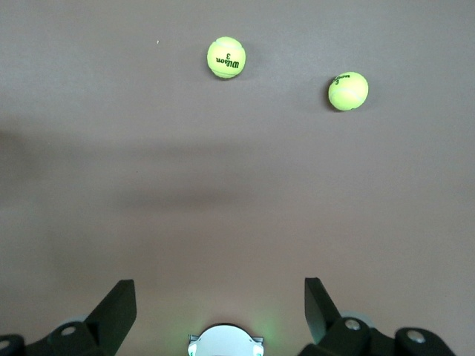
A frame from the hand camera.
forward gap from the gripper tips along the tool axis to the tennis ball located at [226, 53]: 14 inches.
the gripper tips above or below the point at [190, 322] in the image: Above.
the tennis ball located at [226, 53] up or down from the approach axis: Up.
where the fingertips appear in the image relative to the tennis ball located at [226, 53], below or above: Below.
